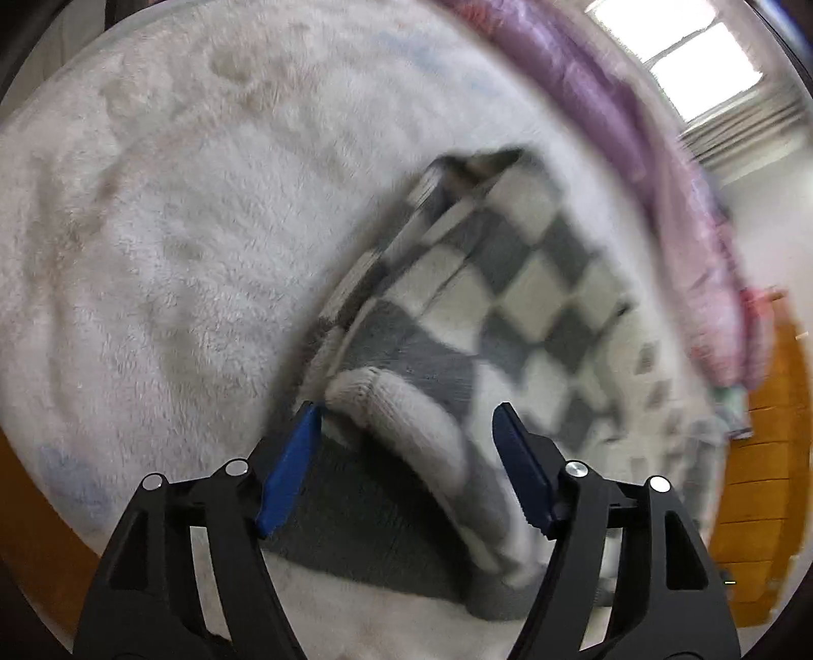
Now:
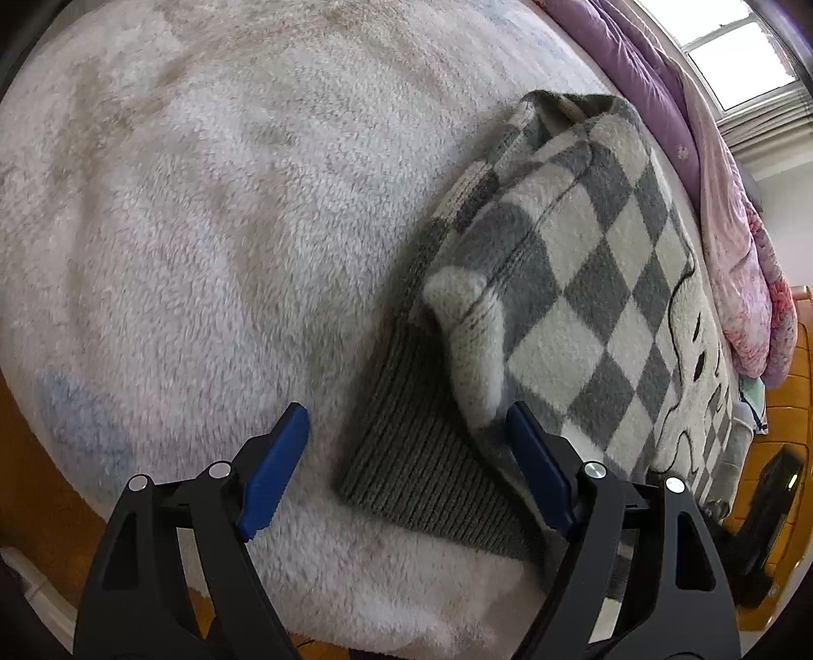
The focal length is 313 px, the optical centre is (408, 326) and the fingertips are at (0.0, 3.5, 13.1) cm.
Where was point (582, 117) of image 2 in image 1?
[491, 173]
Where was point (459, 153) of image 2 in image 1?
[354, 239]
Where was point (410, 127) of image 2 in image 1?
[305, 223]
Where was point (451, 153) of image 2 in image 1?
[346, 241]
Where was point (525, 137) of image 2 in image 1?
[422, 213]
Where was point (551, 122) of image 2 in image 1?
[458, 183]
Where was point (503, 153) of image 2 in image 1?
[395, 237]
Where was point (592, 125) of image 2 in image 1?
[490, 188]
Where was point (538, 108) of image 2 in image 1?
[445, 172]
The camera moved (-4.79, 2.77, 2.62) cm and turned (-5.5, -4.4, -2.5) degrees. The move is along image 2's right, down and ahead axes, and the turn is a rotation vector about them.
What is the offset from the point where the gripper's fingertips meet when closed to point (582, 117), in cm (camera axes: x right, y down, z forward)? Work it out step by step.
In image 1: (491, 173)
Lens distortion: too large to triangulate
Depth ≈ 17.9 cm
Right of the camera ≈ 13.9 cm
Down from the camera ≈ -16.8 cm
Offset = (right, down, depth) - fingertips = (13.9, -16.8, 17.9) - (0.0, 3.5, 13.1) = (13.9, -20.3, 4.8) cm
Between the fingers? no
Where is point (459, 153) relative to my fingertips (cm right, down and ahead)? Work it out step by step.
In image 1: (354, 239)
Lens distortion: too large to triangulate
Depth ≈ 15.6 cm
Right of the camera ≈ 2.9 cm
Down from the camera ≈ -9.9 cm
Offset = (right, down, depth) - fingertips = (2.9, -9.9, 15.6) - (0.0, 3.5, 13.1) = (2.9, -13.4, 2.5) cm
Between the fingers? no
